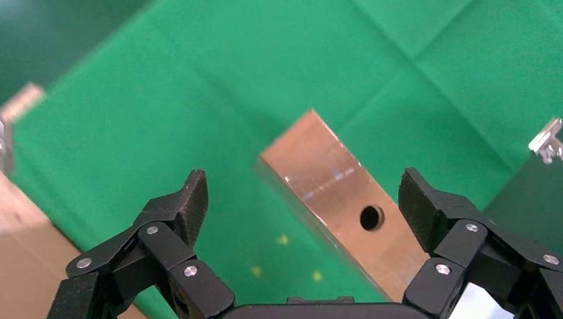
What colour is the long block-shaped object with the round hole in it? Brown, slightly coppery
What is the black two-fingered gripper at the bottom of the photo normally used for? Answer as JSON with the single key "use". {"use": "grasping and holding objects"}
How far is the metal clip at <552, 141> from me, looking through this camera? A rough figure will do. about 521 millimeters
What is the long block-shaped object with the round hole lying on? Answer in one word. Cloth
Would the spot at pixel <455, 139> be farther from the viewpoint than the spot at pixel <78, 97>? yes
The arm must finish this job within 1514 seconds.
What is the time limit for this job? The time limit for this job is 1514 seconds.
